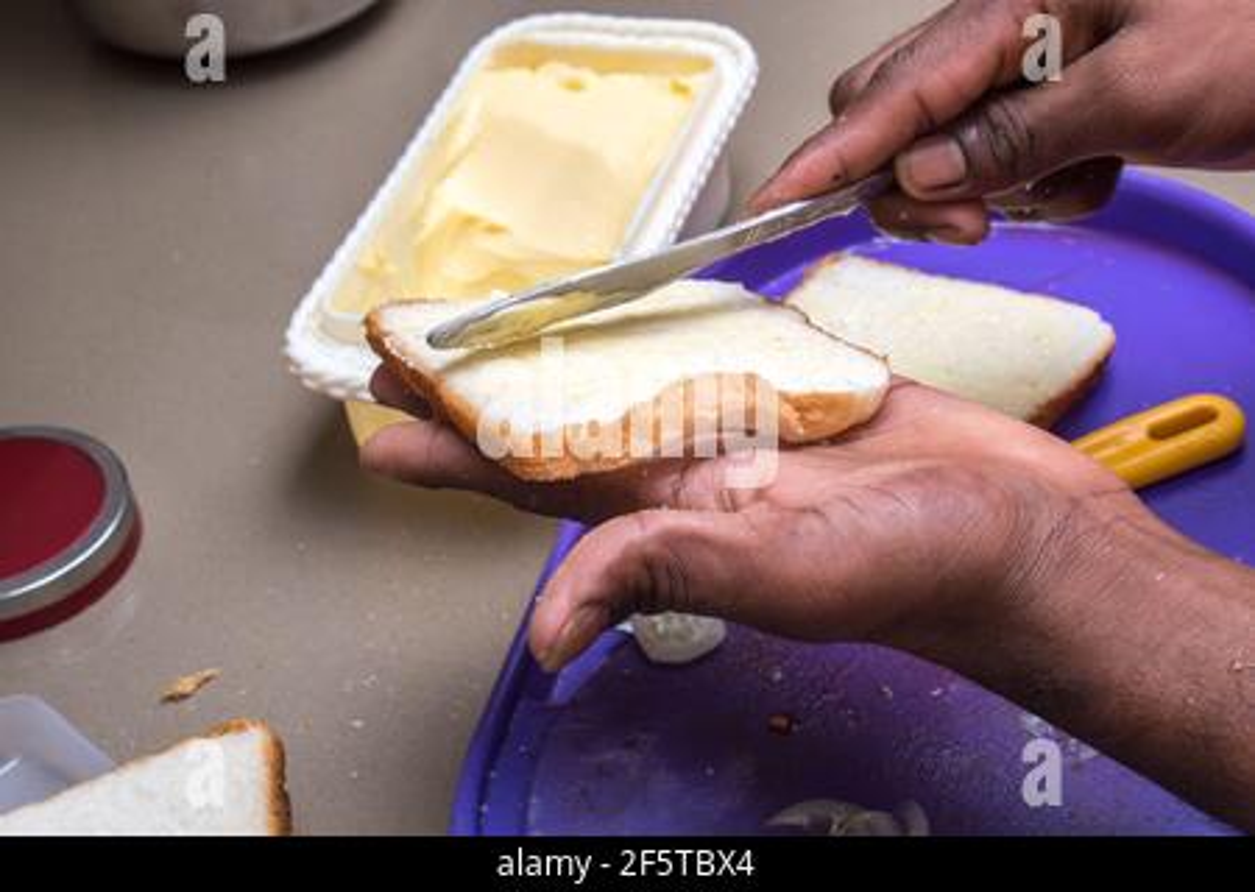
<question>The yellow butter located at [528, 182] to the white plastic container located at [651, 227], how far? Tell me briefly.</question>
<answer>approx 4.0 centimeters</answer>
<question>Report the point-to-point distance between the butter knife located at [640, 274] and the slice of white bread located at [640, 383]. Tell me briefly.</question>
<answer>Roughly 2.5 centimeters.</answer>
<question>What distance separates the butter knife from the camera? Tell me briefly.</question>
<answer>49.5 centimeters from the camera.</answer>
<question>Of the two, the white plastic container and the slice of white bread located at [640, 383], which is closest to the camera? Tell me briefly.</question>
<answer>The slice of white bread.</answer>
